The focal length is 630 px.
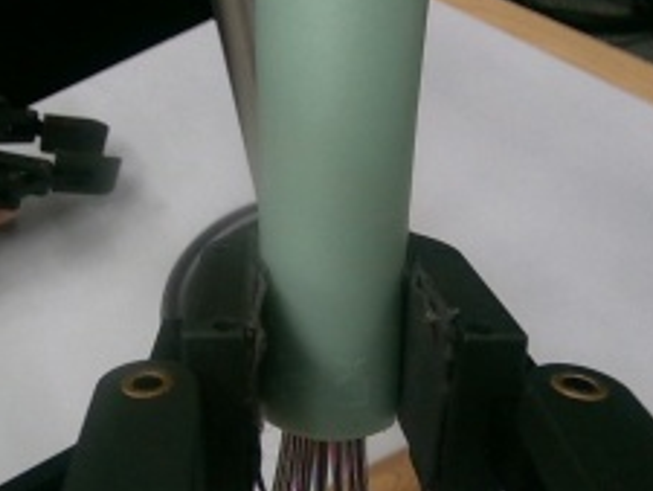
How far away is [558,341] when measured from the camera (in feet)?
1.03

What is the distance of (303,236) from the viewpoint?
0.292 ft

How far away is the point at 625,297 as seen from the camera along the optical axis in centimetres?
32.8

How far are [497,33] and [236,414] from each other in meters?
0.46

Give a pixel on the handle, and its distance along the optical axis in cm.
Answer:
[341, 172], 8.6 cm

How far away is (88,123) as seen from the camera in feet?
1.26

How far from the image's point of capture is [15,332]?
1.108ft

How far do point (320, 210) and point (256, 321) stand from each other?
0.059ft

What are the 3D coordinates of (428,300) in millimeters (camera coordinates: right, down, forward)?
(14, 8, 87)

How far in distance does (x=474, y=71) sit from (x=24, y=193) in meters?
0.31

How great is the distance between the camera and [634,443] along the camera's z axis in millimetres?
65

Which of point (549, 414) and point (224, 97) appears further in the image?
point (224, 97)

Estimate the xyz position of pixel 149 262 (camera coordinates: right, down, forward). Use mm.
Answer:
(-105, 10, 365)

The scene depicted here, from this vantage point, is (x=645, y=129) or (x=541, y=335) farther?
(x=645, y=129)

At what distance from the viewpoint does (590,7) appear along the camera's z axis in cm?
162.9

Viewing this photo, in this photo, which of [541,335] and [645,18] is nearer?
[541,335]

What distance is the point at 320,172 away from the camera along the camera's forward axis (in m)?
0.09

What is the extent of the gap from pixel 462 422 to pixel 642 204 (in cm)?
33.1
